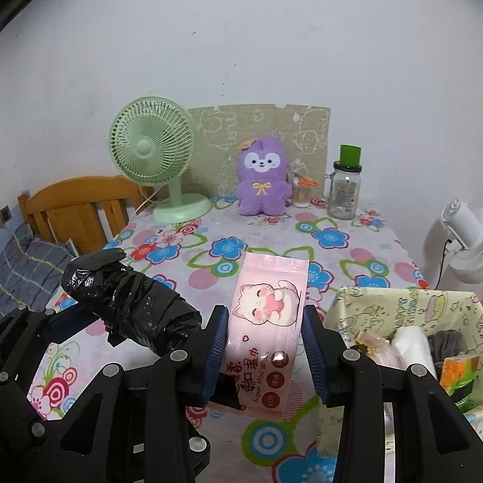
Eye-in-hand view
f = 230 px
<question>By the rule that equal-sized things look smaller with distance, which of two equal-sized objects at these positions would seem largest, the pink wipes pack or the green desk fan?
(1) the green desk fan
(2) the pink wipes pack</question>
<answer>2</answer>
<question>Trimming the image upward from its lower edge, which of the purple plush toy or the pink wipes pack is the first to be trimmed off?
(1) the purple plush toy
(2) the pink wipes pack</question>
<answer>2</answer>
<question>Imagine a barrier running down the right edge of the frame. Which would be nearer to it sideways, the pink wipes pack or the green desk fan?
(1) the green desk fan
(2) the pink wipes pack</question>
<answer>2</answer>
<question>Would cropping away the right half of the photo leave the green desk fan in it?
(1) yes
(2) no</question>
<answer>1</answer>
<question>After exchanging the positions of the pink wipes pack and the purple plush toy, would the camera see the purple plush toy as the more distant of the two?
(1) yes
(2) no</question>
<answer>2</answer>
